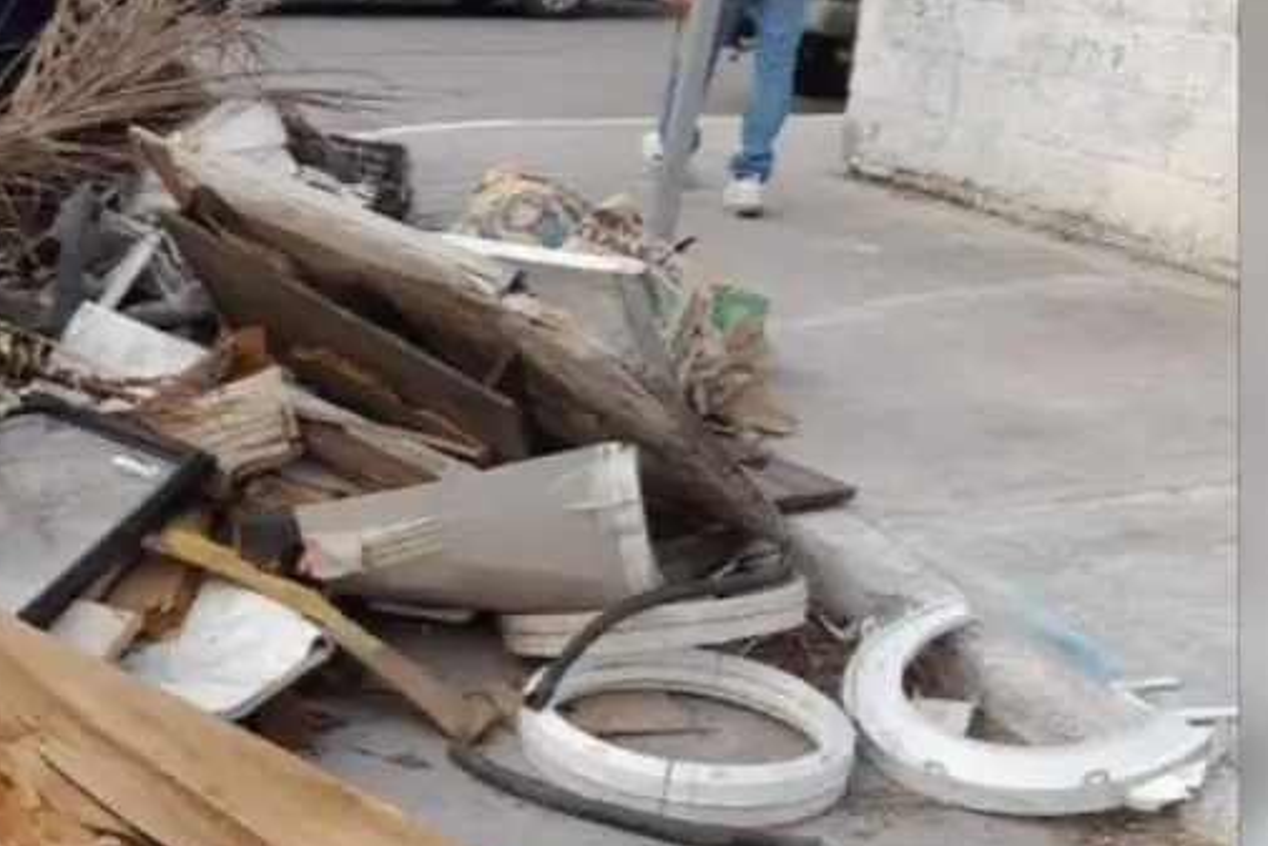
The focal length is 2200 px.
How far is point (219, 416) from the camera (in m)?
4.79
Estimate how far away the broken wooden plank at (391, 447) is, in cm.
478.1
